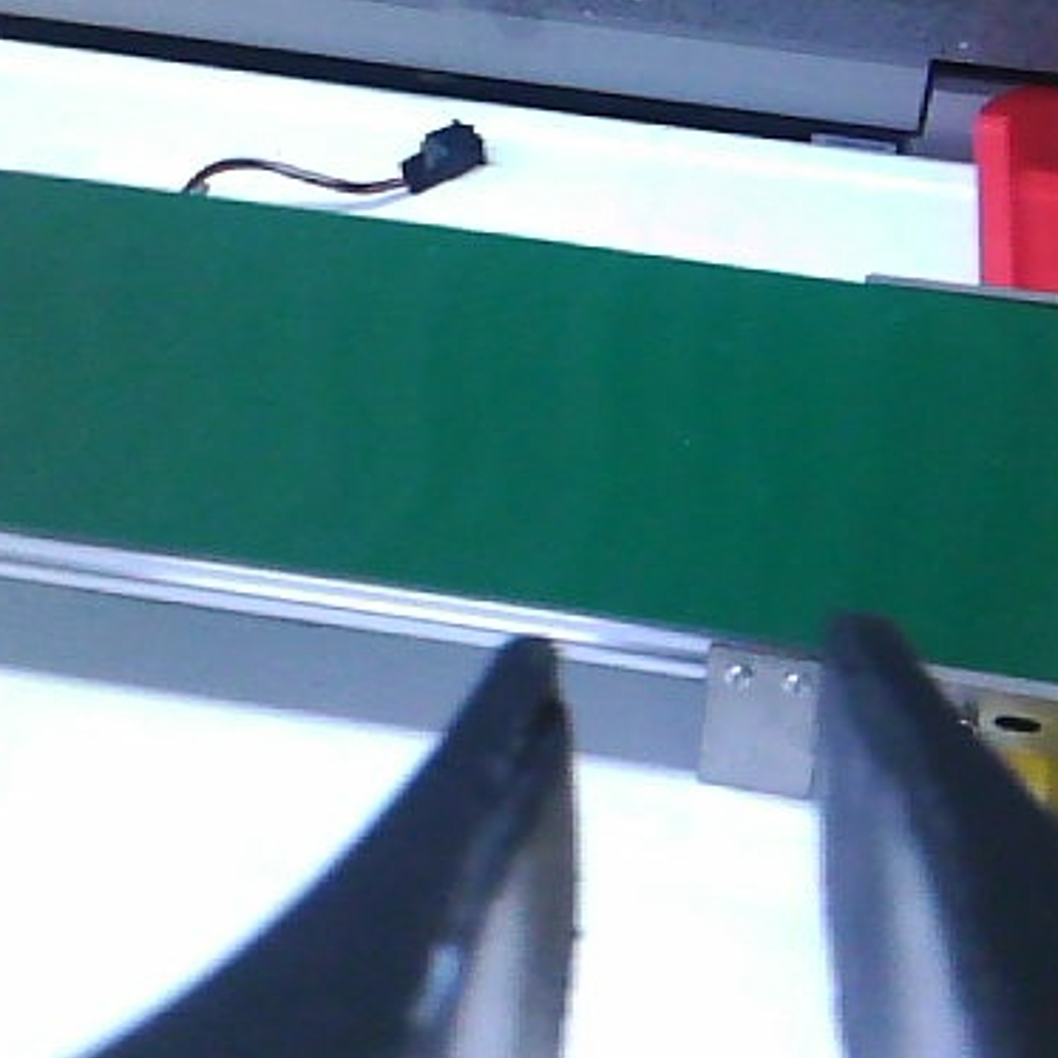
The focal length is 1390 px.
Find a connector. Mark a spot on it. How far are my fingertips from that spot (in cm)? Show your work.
Where the fingertips would meet: pixel (715, 733), depth ≈ 11.7 cm
Connector: pixel (452, 148), depth ≈ 61.0 cm
Forward = object depth - fingertip depth = 61.0 - 11.7 = 49.3 cm
Right of the fingertips ≈ -10.2 cm
Down from the fingertips ≈ -12.0 cm
Straight-line distance = √(forward² + right² + down²) = √(49.3² + (-10.2)² + (-12.0)²) = 51.8 cm
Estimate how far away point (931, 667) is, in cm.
36.3
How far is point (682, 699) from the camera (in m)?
0.419
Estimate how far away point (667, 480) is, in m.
0.404
